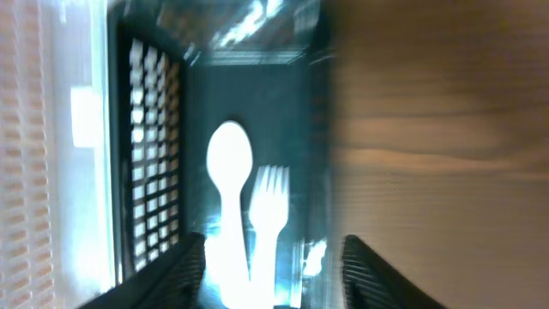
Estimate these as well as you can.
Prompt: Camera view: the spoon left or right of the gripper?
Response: Left.

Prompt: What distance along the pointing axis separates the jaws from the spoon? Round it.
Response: 13 centimetres.

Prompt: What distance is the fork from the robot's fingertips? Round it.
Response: 14 centimetres.

